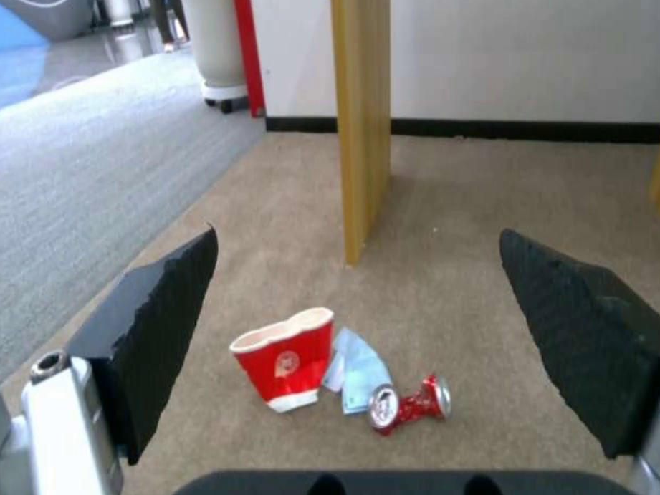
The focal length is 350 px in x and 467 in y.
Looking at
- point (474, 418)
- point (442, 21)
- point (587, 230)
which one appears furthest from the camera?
point (442, 21)

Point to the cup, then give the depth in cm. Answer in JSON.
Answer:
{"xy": [288, 361], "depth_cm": 50.2}

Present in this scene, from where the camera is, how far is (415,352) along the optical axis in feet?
1.858

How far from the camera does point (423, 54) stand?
3.552 ft

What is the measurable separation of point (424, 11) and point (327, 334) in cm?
86.7

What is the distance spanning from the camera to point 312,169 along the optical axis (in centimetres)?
108.5

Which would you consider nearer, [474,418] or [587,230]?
[474,418]

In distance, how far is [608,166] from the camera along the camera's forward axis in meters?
0.911

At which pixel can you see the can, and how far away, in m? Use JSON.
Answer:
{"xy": [406, 405], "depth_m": 0.478}

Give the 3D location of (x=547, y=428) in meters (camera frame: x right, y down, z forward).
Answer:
(0.288, 0.180, 0.456)

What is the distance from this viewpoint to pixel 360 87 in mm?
670

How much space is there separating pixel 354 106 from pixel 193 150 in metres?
0.913

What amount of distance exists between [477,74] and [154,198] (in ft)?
3.416

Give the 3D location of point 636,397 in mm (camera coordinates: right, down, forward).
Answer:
(63, 23, 70)

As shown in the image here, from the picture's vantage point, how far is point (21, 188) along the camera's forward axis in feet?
4.038

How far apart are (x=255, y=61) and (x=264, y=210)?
0.700 m

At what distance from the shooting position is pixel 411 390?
51.8 cm

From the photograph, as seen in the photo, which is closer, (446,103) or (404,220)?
(404,220)

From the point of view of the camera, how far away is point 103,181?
3.976 ft
